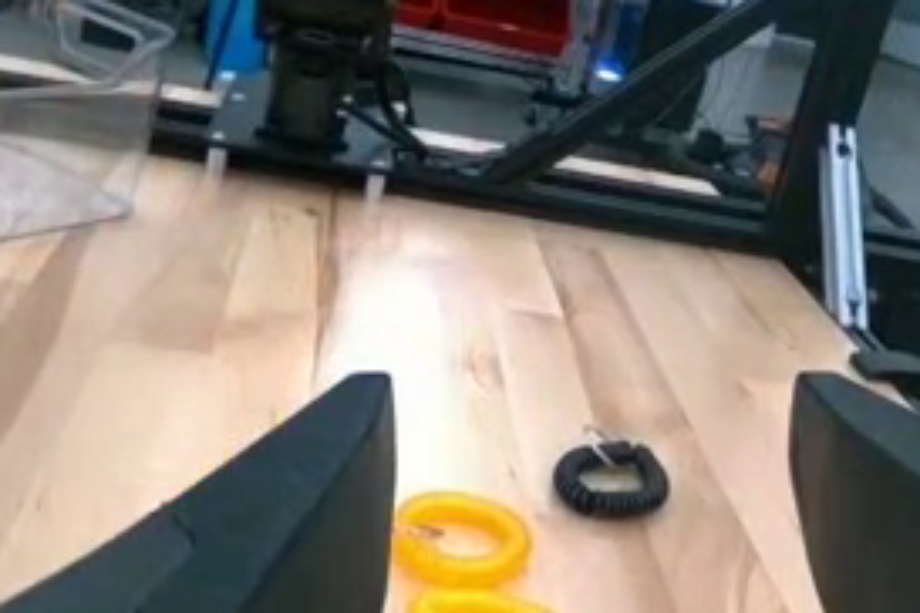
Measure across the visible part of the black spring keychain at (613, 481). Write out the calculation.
True size ≈ 4.5 cm
Opposite edges: (562, 464), (664, 498)
Size in pixels = √((664 − 562)² + (498 − 464)²) = 108 px
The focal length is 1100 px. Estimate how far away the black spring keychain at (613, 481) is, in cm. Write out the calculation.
Distance from the camera = focal length × true size / size in pixels = 1100 × 4.5 / 108 = 45.8 cm
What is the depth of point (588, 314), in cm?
64.7
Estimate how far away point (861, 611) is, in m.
0.09
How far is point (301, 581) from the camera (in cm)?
7.3
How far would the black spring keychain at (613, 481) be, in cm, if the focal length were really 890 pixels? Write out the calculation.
Distance from the camera = focal length × true size / size in pixels = 890 × 4.5 / 108 = 37.1 cm
